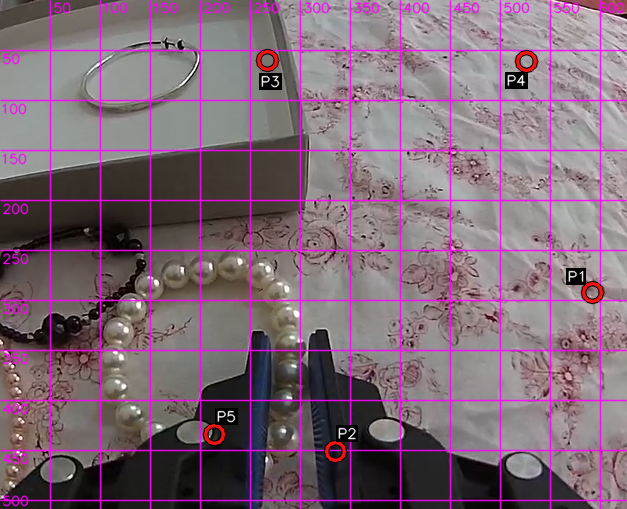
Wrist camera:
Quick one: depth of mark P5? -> The camera is 7.8 centimeters from mark P5.
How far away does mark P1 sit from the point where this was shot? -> 14.6 centimeters or so.
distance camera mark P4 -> That's 25.3 centimeters.
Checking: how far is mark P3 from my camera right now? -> It's 22.0 centimeters away.
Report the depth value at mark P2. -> Estimated at 7.7 centimeters.
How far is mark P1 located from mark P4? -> Close to 18.2 centimeters.
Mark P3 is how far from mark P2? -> About 20.2 centimeters, straight-line.
